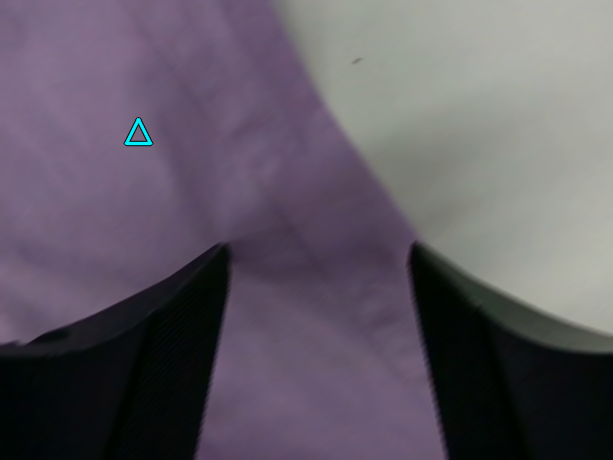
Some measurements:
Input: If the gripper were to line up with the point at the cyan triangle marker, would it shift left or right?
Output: left
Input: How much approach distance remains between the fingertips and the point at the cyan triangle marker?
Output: 2.8 cm
